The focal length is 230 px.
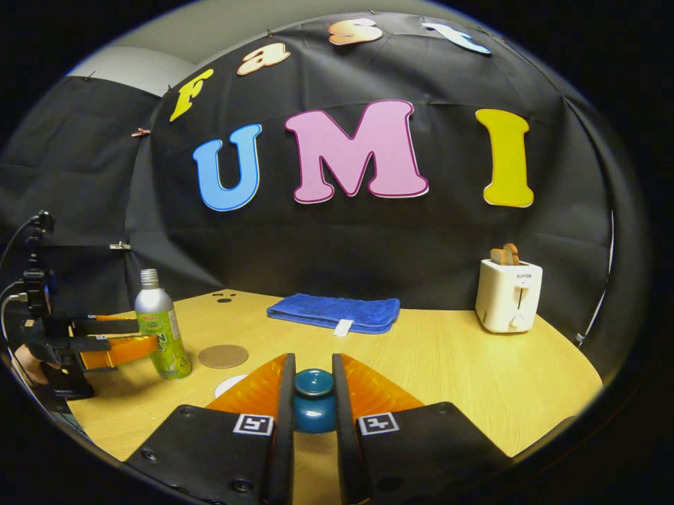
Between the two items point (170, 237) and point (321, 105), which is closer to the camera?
point (321, 105)

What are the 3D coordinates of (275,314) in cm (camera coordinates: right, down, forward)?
(-18.4, 21.2, 64.6)

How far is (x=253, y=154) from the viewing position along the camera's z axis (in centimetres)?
70.0

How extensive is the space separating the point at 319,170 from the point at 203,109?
76.8 cm

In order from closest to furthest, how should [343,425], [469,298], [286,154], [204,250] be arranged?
1. [343,425]
2. [469,298]
3. [286,154]
4. [204,250]

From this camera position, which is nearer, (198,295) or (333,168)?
(333,168)

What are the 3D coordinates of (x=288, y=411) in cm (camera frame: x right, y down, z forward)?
(-1.8, 7.4, 7.0)

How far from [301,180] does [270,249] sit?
29.6 centimetres

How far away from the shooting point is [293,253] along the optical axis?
29.65 inches

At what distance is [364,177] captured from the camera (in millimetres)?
601

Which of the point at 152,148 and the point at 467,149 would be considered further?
the point at 152,148

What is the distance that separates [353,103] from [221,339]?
815 millimetres

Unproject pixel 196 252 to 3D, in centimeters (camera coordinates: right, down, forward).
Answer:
(-65.9, -0.1, 93.2)

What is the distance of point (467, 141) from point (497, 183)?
142mm

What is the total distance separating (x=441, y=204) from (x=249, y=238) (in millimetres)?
654

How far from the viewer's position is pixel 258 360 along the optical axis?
1.213 feet

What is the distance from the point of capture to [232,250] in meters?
0.844

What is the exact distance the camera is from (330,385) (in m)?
0.100

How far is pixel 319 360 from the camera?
385 millimetres

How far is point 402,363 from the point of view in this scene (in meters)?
0.353

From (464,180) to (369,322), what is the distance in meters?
0.479

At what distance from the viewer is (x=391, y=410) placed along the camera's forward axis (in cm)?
6.9

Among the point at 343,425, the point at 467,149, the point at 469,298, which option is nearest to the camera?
the point at 343,425
